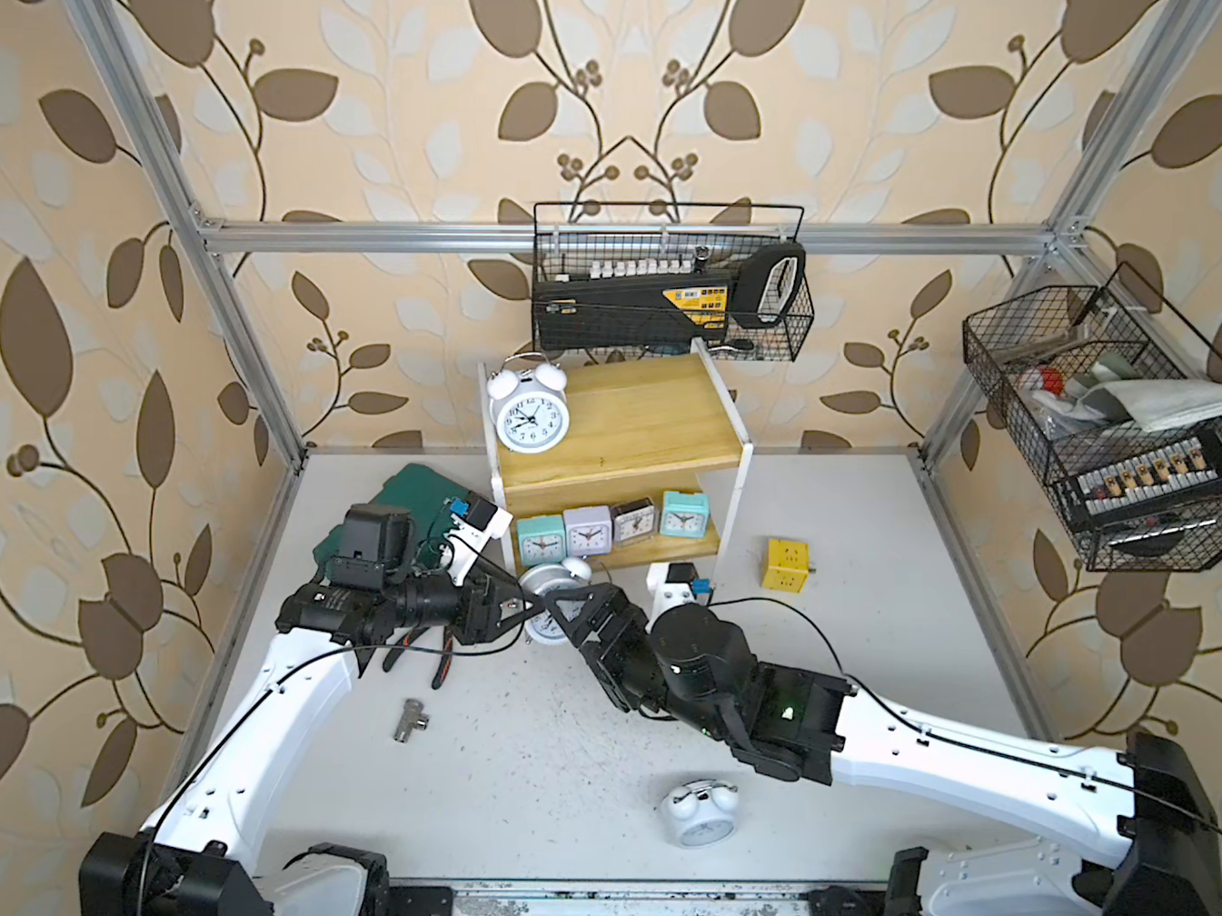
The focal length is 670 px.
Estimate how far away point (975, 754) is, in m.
0.46
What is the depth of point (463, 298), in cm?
102.3
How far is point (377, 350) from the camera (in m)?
1.10
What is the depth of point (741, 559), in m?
1.08
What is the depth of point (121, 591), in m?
0.79
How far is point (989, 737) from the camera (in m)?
0.47
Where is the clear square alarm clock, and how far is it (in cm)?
(632, 522), 87.6 cm
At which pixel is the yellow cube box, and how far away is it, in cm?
(787, 562), 101.0 cm
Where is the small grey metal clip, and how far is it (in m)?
(412, 716), 0.899 m
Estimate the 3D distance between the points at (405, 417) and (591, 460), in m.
0.56
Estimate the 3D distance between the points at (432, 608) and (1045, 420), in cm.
69.5
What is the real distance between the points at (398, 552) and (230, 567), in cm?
52.5
